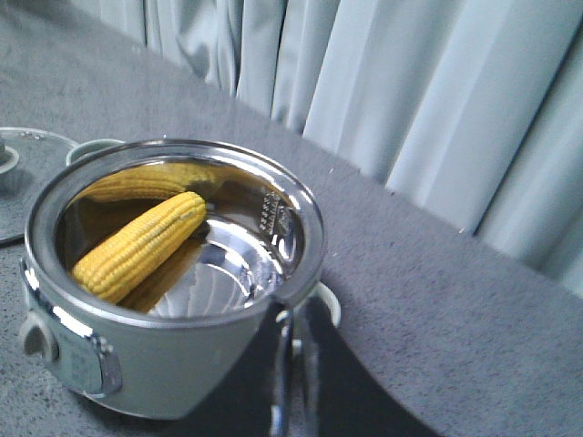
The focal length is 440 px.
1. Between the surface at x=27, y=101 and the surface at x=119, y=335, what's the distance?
59.7 cm
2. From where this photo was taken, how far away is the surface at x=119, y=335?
28.7 cm
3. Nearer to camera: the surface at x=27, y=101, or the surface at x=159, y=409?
the surface at x=159, y=409
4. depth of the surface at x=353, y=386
7.2 cm
